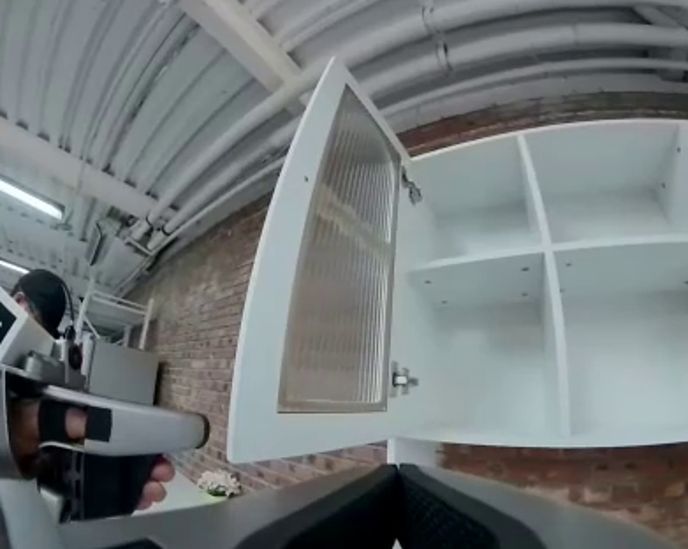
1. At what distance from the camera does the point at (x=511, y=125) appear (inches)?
35.9
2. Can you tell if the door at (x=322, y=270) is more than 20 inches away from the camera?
No.
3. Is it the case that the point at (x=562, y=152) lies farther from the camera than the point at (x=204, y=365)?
No.
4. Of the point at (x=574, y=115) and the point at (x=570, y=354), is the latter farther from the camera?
No.
